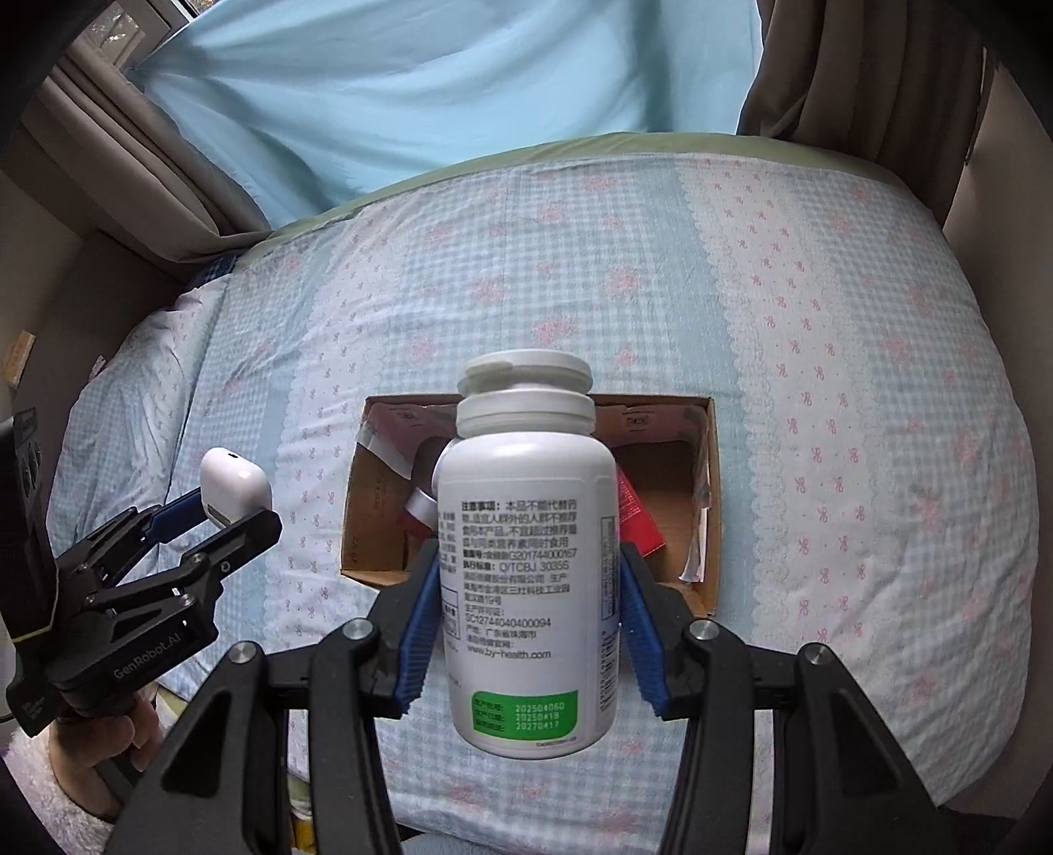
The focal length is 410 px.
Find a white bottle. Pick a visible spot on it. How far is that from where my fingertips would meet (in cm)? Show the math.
Where the fingertips would meet: pixel (531, 562), depth ≈ 12.9 cm
White bottle: pixel (528, 488), depth ≈ 8.4 cm
Forward = object depth − fingertip depth = 8.4 − 12.9 = -4.5 cm
Right of the fingertips ≈ -0.1 cm
Down from the fingertips ≈ -2.9 cm
Distance = √(forward² + right² + down²) = √((-4.5)² + (-0.1)² + (-2.9)²) = 5.4 cm
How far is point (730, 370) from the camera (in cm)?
38.1
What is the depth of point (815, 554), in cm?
31.5
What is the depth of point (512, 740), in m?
0.078
